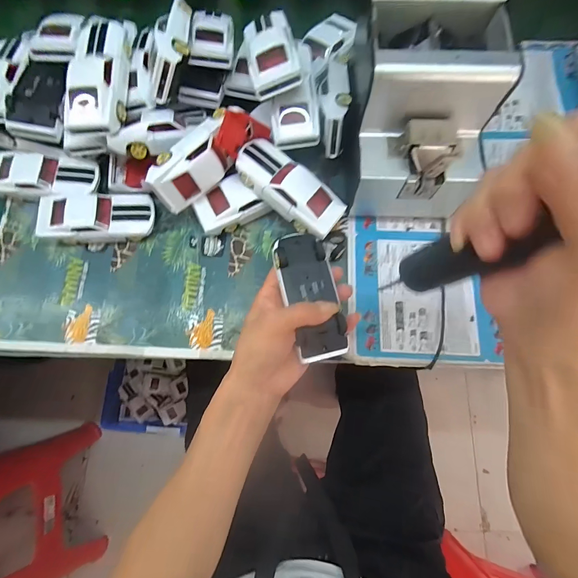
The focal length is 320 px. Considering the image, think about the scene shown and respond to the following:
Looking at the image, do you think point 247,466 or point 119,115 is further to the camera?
point 119,115

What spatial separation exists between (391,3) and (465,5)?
0.068 m

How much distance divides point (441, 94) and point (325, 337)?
24.9cm

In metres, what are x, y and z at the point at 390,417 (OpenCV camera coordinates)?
(0.163, 0.207, 0.508)

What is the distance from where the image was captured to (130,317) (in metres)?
0.363

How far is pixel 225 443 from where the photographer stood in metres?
0.285

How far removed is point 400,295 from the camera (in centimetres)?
36.6

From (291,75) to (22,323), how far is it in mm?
401

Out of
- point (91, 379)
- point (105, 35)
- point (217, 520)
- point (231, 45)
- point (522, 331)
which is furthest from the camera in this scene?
point (91, 379)

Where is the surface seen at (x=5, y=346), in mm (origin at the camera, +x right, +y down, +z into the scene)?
(-321, 66, 357)

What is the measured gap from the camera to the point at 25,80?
1.200ft

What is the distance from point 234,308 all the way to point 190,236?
107mm

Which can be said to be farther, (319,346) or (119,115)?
(119,115)

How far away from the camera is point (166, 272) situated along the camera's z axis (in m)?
0.375

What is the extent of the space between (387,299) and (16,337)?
423 millimetres

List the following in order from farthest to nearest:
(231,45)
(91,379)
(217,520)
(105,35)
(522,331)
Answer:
(91,379) > (231,45) > (105,35) > (217,520) > (522,331)

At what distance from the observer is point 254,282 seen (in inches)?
14.66

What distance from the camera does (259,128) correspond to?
0.369 metres

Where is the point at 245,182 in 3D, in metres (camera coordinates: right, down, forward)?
(-0.049, -0.119, 0.357)

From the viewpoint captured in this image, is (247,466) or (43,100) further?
(43,100)

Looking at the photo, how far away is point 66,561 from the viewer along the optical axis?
2.412 ft

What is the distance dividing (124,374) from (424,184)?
103.1 cm

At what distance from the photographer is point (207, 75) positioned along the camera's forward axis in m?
0.375
